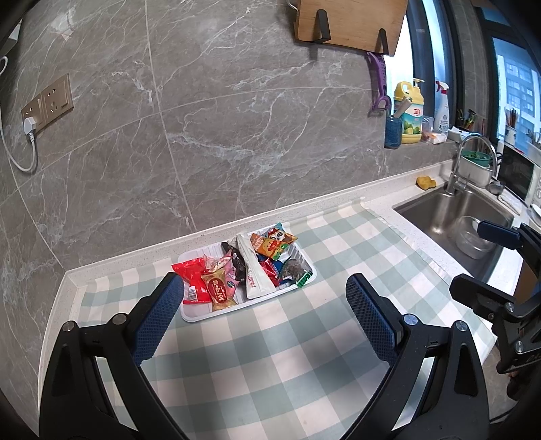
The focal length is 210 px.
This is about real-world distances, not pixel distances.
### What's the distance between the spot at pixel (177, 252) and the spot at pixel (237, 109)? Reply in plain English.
About 36.9 centimetres apart.

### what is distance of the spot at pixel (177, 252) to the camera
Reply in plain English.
Looks like 49.7 centimetres.

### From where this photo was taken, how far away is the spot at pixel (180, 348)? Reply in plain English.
It's about 30.9 centimetres away.

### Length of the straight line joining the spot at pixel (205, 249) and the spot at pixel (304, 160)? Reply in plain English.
That's roughly 33.0 centimetres.

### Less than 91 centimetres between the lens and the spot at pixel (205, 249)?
Yes

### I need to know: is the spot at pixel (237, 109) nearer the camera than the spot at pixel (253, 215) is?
Yes

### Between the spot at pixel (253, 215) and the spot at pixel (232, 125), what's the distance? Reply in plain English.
They're about 23.4 centimetres apart.

